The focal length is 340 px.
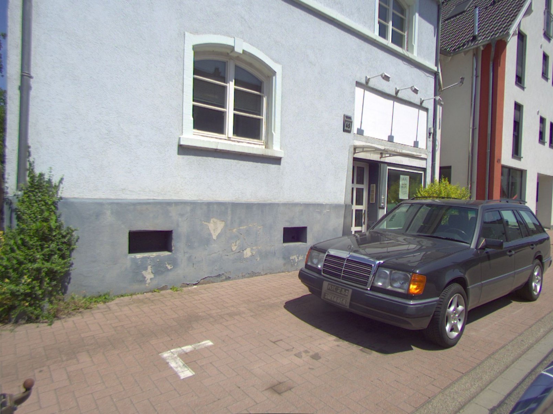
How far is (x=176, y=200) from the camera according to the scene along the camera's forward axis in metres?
4.95

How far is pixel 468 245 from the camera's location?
396 cm

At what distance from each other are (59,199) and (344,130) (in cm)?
526

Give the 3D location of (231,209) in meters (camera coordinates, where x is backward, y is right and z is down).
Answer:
(-5.50, -0.72, 0.04)

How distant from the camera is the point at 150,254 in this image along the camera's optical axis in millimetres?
4720

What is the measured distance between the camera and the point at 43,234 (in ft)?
12.5

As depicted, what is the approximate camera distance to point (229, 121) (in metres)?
5.75

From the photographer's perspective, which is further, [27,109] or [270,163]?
[270,163]

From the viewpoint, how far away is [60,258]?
155 inches

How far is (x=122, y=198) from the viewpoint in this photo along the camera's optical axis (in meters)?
4.53

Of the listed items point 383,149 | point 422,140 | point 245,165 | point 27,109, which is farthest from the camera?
point 422,140

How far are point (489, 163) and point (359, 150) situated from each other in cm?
810

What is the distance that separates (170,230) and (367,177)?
515 cm

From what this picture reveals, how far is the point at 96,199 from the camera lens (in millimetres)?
4297

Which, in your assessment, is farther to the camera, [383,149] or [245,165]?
[383,149]

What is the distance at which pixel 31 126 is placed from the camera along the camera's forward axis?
12.9ft

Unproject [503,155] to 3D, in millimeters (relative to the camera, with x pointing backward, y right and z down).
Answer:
(-13032, 8633, -1904)

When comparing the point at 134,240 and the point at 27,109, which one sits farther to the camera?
the point at 134,240

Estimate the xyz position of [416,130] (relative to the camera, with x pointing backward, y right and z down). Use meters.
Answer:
(-9.02, 3.70, -1.95)

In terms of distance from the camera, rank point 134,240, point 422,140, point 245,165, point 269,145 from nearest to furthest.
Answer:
point 134,240, point 245,165, point 269,145, point 422,140

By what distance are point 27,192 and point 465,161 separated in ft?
47.5

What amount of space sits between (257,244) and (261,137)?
186cm

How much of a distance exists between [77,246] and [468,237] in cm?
465
